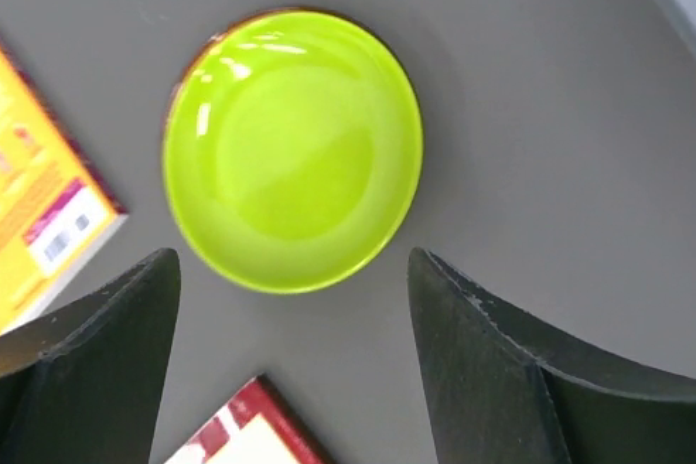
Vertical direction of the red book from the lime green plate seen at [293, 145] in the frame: down
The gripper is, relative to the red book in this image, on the right.
